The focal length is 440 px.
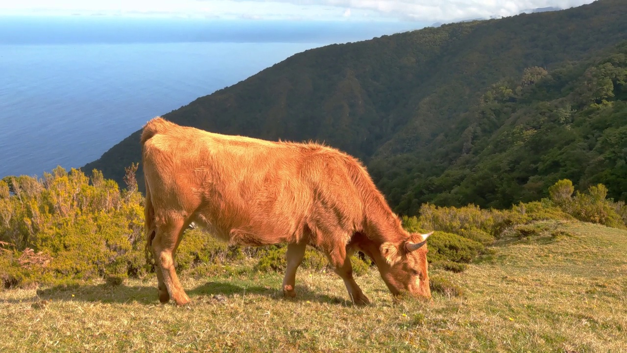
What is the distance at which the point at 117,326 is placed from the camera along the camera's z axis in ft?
17.7

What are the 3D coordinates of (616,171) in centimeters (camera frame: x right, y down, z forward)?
(2550, -43, 3709)

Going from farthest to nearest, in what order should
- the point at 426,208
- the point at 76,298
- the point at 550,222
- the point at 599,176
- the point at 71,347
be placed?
the point at 599,176 → the point at 426,208 → the point at 550,222 → the point at 76,298 → the point at 71,347

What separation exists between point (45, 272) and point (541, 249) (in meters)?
16.9

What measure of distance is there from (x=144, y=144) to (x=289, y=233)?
8.38 feet

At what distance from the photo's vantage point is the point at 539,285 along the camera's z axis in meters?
10.9

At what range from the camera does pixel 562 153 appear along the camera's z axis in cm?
4894

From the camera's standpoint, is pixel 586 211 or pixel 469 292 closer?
pixel 469 292

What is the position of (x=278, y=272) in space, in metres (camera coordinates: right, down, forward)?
(-0.81, 2.23, 10.23)

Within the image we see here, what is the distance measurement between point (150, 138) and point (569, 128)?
60301 mm

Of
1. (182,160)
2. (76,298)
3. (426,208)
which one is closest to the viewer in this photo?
(182,160)

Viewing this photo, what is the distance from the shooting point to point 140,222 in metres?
13.1

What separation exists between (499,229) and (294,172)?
1880 cm

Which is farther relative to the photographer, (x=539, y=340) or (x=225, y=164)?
(x=225, y=164)

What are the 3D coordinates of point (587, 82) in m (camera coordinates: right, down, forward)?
(42.79, -14.72, 68.94)

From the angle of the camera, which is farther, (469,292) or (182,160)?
(469,292)

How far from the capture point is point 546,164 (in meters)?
49.2

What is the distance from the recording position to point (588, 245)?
56.4ft

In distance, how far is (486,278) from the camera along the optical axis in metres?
11.9

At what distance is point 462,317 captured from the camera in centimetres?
569

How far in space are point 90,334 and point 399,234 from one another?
4605 mm

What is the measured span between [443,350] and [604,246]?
51.6 ft

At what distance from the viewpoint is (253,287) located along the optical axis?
831 centimetres
